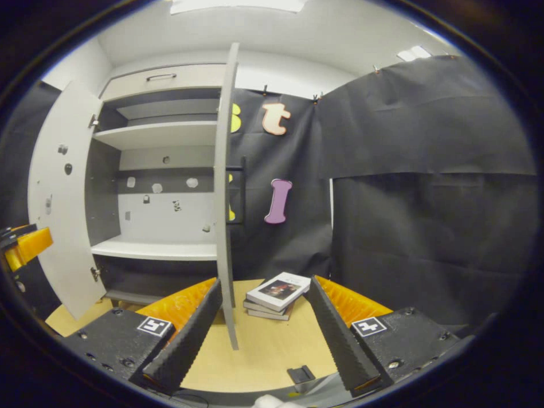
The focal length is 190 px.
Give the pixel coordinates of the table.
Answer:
(262, 353)

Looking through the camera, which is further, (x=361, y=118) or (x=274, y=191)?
(x=274, y=191)

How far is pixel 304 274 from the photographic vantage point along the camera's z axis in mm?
1159

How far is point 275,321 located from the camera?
0.579 metres

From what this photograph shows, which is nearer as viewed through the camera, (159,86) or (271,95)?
(159,86)

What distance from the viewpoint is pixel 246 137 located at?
1.012 metres

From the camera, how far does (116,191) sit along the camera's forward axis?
57.6cm

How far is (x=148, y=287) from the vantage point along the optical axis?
53.4cm

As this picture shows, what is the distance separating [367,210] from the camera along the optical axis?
836 mm

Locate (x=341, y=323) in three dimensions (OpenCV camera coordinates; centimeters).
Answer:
(3.9, 7.3, 7.5)

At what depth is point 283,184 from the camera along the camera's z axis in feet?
3.583

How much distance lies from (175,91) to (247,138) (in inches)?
23.19

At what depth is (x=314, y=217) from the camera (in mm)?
1164

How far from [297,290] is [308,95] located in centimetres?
141.6

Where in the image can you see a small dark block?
(301, 374)

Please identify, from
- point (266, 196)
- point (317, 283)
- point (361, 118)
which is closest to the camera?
point (317, 283)

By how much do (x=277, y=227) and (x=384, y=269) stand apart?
0.670 meters

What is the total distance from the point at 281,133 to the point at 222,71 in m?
0.658

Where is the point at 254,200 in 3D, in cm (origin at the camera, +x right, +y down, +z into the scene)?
(-9.6, -2.4, 103.3)
